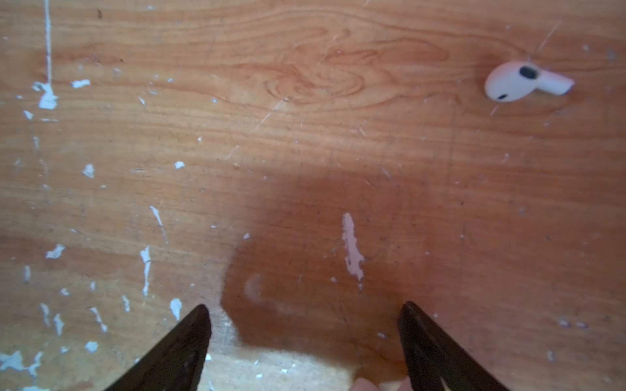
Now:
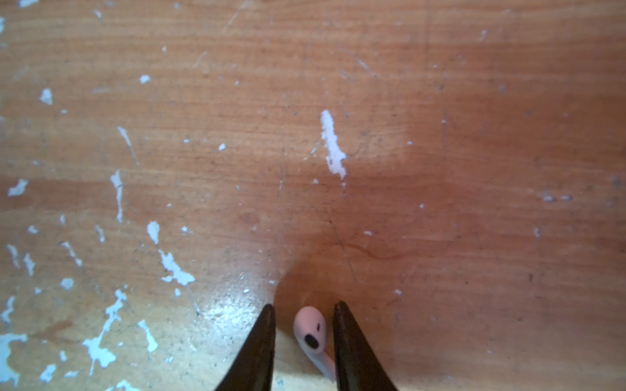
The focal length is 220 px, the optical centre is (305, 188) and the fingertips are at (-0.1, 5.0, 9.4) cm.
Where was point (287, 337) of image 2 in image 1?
out of view
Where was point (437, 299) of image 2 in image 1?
out of view
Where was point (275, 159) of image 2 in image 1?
[296, 253]
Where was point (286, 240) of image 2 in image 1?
[301, 332]
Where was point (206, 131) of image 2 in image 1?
[232, 220]
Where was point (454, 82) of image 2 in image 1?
[475, 200]
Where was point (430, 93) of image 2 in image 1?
[451, 207]
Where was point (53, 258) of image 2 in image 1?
[81, 321]
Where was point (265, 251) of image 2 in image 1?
[280, 340]
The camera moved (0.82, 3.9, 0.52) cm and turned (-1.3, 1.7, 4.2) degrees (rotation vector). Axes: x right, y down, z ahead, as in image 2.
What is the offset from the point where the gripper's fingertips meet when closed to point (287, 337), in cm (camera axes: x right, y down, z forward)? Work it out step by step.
Same point in image 1: out of view, so can't triangulate
Depth by eye ~ 10.0 cm
Right of the camera ~ -0.8 cm
Down from the camera ~ 6.4 cm
From the fingertips = (right, down, depth) - fingertips = (-0.8, 6.4, 10.0) - (-0.1, 5.0, 9.4) = (-0.7, 1.4, 0.6) cm
Between the fingers? maybe
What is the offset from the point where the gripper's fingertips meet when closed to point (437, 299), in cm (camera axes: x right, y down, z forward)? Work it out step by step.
Same point in image 1: out of view, so can't triangulate
Depth by eye ~ 9.5 cm
Right of the camera ~ 5.7 cm
Down from the camera ~ 4.5 cm
From the fingertips = (right, down, depth) - fingertips = (5.7, 4.5, 9.5) - (-0.1, 5.0, 9.4) = (5.8, -0.5, 0.1) cm
Between the fingers? no
